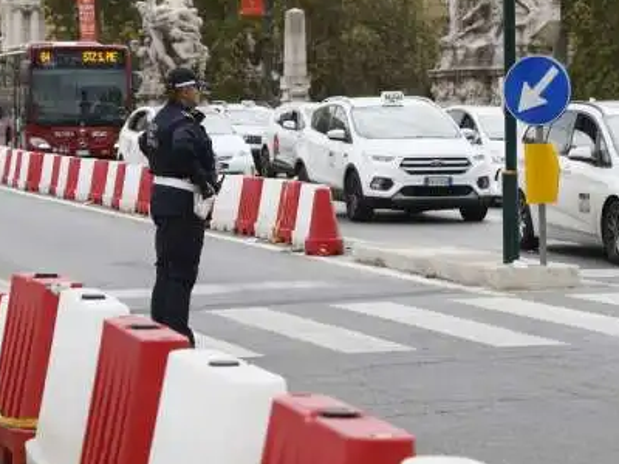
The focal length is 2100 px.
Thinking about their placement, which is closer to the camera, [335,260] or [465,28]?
[335,260]

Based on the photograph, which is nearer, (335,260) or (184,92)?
(184,92)

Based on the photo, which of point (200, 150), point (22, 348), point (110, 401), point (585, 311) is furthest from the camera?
point (585, 311)

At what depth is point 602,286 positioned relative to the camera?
670 inches

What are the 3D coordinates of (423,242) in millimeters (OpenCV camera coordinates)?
(1276, 112, 23702)

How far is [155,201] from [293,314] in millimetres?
3158

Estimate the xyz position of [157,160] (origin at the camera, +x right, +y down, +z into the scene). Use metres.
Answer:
(-0.88, -0.42, 12.17)

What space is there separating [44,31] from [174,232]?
214ft

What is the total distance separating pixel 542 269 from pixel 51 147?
3526 centimetres

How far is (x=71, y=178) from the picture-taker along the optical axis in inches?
1353

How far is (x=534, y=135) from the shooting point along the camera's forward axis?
1840 cm

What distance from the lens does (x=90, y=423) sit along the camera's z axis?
277 inches

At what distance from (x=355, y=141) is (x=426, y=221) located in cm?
143

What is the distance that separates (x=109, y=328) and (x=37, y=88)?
4486cm

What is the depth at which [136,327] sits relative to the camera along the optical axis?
6808 mm

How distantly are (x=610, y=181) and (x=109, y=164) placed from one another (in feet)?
43.2

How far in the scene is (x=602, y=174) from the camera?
2002cm

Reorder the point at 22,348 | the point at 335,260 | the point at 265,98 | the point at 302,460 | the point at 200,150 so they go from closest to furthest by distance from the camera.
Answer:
the point at 302,460
the point at 22,348
the point at 200,150
the point at 335,260
the point at 265,98

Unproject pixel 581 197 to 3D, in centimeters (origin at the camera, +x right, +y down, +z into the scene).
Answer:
(262, -34, 2046)

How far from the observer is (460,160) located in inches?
1070

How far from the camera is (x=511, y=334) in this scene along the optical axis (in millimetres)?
13425

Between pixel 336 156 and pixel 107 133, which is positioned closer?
pixel 336 156

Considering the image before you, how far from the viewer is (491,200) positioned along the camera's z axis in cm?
2888
